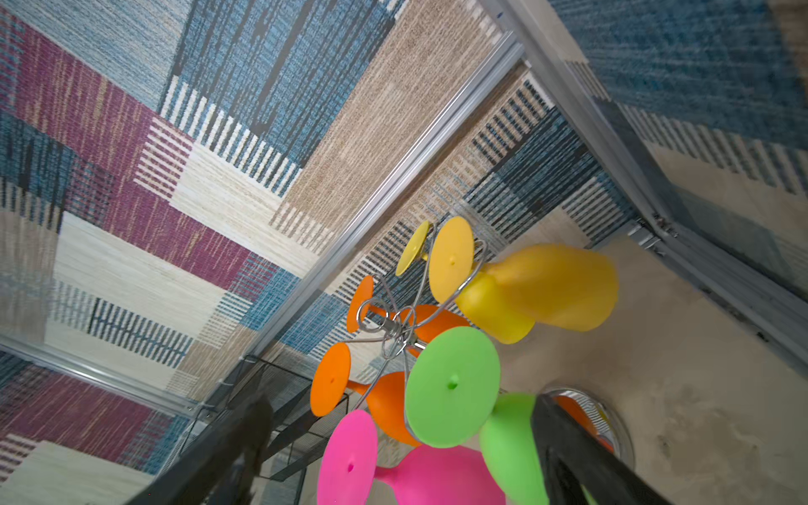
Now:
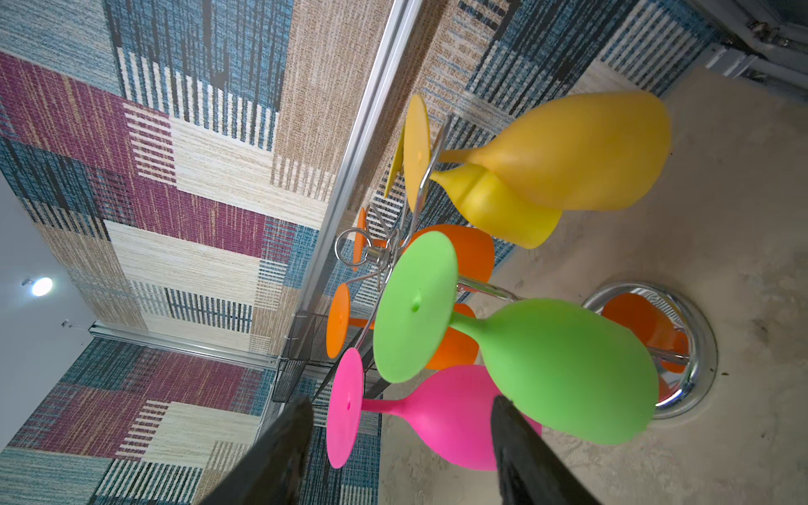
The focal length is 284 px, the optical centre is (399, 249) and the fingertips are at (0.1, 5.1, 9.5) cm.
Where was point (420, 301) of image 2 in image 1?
[458, 380]
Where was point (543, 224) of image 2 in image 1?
[521, 328]
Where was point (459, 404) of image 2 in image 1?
[448, 483]
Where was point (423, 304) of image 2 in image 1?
[461, 384]
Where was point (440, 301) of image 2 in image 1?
[482, 388]
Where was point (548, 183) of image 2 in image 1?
[539, 303]
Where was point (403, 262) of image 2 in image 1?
[439, 343]
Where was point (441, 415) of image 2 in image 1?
[428, 490]
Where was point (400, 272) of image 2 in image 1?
[436, 351]
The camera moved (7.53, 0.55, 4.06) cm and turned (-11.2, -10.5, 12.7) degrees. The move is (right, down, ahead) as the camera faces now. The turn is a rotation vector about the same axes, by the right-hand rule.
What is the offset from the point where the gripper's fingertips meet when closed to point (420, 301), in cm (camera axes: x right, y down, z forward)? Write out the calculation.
Match in image 1: (458, 380)
Lens distortion: small
Without the rotation = (458, 380) rotated by (11.2, 10.5, -12.7) degrees = (531, 302)
Parallax in x = 531 - 420 = 111 px
Pixels from centre = 531 - 399 = 132 px
Depth = (focal length × move right - pixels from centre × move ahead) / parallax = (284 × 7.53 - 132 × 4.06) / 111 = (2138.52 - 535.92) / 111 = 1602.6 / 111 = 14.4 cm
Right of the camera ≈ 1.1 cm
Down from the camera ≈ 2.4 cm
Offset = (right, down, depth) - fingertips = (1.1, 2.4, 14.4) - (0.1, 5.1, 9.5) = (1.0, -2.7, 4.9) cm
Would the fingertips close on that exact spot? no
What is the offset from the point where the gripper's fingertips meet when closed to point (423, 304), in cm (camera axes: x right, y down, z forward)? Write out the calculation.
Match in image 1: (461, 384)
Lens distortion: small
Without the rotation = (461, 384) rotated by (11.2, 10.5, -12.7) degrees = (535, 306)
Parallax in x = 535 - 423 = 112 px
Pixels from centre = 535 - 399 = 136 px
Depth = (focal length × move right - pixels from centre × move ahead) / parallax = (284 × 7.53 - 136 × 4.06) / 112 = (2138.52 - 552.16) / 112 = 1586.36 / 112 = 14.2 cm
Right of the camera = (x - centre x) × depth / focal length = (423 - 399) × 14.2 / 284 = 1.2 cm
Down from the camera = (y - centre y) × depth / focal length = (304 - 249) × 14.2 / 284 = 2.8 cm
Offset = (right, down, depth) - fingertips = (1.2, 2.8, 14.2) - (0.1, 5.1, 9.5) = (1.1, -2.3, 4.7) cm
Would the fingertips close on that exact spot? no
